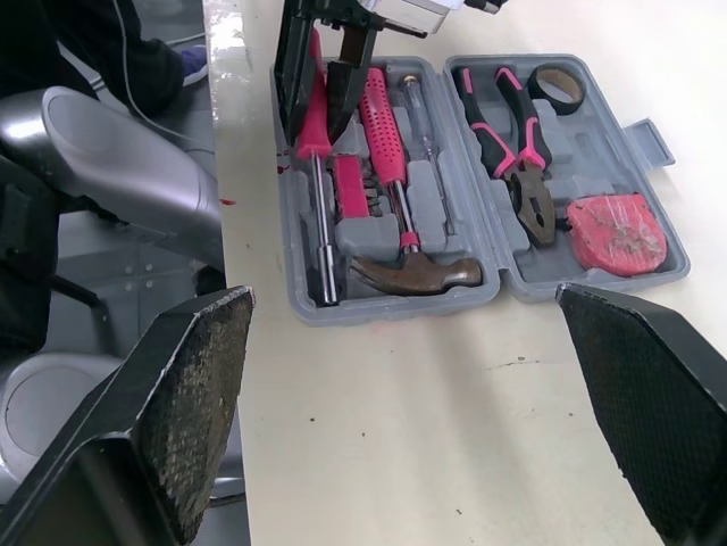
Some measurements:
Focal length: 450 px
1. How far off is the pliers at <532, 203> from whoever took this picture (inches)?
About 11.0 inches.
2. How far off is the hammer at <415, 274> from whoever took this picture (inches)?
About 9.8 inches.
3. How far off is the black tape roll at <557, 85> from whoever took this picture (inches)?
About 12.9 inches.
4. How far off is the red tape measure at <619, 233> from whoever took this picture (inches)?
About 10.8 inches.
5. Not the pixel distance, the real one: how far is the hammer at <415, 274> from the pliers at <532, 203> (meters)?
About 0.094 meters.
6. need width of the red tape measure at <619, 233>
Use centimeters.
About 5.8 centimeters.
